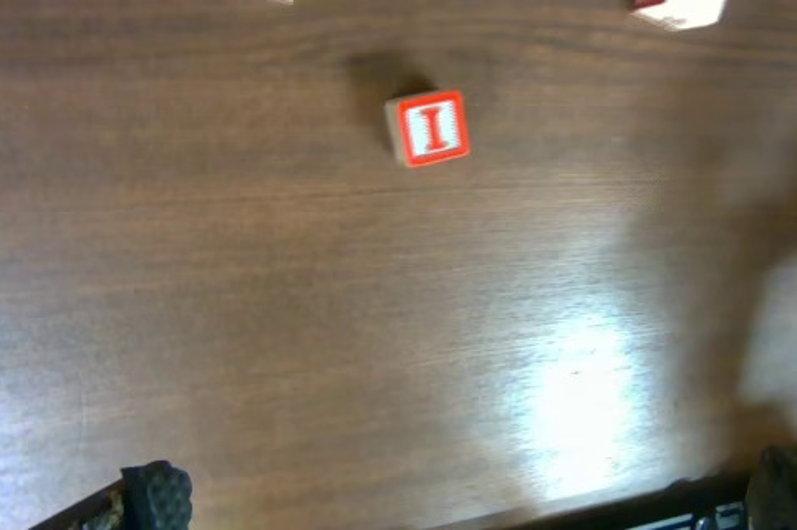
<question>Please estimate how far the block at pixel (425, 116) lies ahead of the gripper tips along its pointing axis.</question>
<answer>0.185 meters</answer>
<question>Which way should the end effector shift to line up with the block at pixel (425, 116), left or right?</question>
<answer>Left</answer>
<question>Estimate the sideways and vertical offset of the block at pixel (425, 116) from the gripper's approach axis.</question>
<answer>Left: 0.012 meters, up: 0.039 meters</answer>
